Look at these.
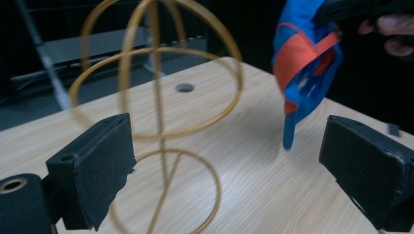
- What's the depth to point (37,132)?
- 40.4cm.
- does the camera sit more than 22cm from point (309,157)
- Yes.
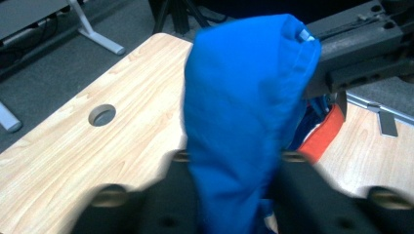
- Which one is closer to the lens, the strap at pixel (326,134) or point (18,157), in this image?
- The strap at pixel (326,134).
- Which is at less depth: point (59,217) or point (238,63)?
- Point (238,63).
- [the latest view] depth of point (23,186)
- 31.6cm.
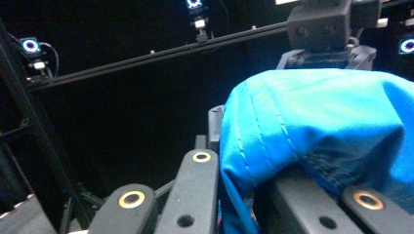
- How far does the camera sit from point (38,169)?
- 119.1cm.
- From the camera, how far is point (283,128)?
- 6.4cm.
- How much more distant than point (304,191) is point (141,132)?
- 122.0cm.
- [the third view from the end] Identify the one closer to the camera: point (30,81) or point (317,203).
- Point (317,203).
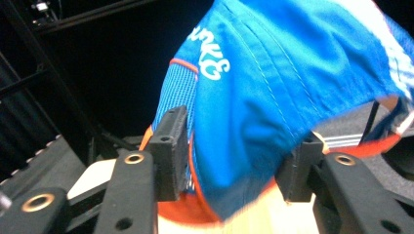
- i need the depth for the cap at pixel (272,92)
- 8.3cm.
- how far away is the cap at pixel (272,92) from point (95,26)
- 124.2cm.
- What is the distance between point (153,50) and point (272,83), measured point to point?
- 115.7cm.
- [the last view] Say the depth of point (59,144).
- 216.0cm.
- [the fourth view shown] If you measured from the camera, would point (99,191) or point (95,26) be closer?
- Point (99,191).
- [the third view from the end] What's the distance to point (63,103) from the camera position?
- 123.3cm.
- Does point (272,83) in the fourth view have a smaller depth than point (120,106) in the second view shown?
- Yes.
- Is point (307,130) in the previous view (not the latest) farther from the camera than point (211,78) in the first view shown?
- No.
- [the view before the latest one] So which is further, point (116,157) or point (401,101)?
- Point (116,157).
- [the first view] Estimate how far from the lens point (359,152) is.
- 7.4cm.
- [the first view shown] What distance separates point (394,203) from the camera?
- 6.2cm.
